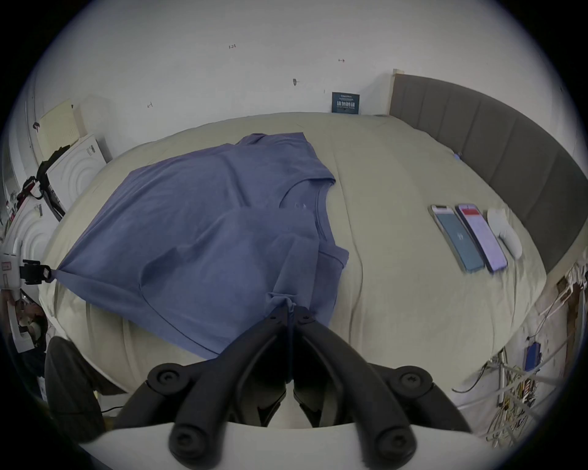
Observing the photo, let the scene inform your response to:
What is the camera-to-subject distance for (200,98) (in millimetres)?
750

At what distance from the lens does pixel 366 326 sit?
0.150 m

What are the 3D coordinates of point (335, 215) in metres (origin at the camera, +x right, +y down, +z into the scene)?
(0.060, -0.029, 0.250)

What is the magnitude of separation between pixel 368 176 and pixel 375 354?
30.9 centimetres

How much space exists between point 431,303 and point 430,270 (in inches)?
1.88

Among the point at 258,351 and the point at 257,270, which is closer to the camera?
the point at 258,351

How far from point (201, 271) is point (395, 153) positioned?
51.7 cm

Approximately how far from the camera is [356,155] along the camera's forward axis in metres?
0.376

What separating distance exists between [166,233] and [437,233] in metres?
0.429

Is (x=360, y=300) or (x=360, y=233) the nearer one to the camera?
(x=360, y=300)

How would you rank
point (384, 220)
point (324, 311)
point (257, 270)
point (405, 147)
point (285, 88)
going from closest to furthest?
point (324, 311) < point (257, 270) < point (384, 220) < point (405, 147) < point (285, 88)

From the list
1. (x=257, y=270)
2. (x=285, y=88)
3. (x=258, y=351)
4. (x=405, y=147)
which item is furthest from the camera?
(x=285, y=88)

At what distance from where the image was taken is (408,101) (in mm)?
581

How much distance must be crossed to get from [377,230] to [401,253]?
48 mm

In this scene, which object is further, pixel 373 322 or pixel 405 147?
pixel 405 147

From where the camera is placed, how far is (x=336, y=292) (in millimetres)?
166

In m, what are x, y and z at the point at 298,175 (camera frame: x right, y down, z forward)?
(0.008, -0.105, 0.294)

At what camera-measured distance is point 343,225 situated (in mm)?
238

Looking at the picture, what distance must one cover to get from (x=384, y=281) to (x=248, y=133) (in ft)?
1.976

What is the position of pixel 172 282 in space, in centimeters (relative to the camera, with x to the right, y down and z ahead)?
(-14.7, 5.7, 17.2)

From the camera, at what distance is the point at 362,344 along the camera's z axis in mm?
139

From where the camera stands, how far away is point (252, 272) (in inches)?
6.89

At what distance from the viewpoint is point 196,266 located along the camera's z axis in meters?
0.185
